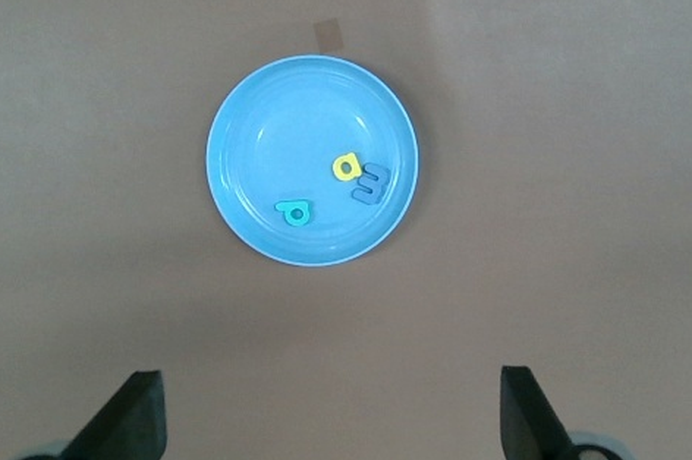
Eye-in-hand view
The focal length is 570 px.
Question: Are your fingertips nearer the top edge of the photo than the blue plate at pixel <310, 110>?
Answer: No.

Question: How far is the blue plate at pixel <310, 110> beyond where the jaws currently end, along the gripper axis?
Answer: Around 391 millimeters.

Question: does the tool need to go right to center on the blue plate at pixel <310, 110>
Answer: No.

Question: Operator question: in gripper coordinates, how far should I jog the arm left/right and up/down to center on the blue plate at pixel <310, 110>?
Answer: 49 millimeters to the left, then 80 millimeters up.

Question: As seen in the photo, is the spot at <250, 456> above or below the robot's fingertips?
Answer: Below.

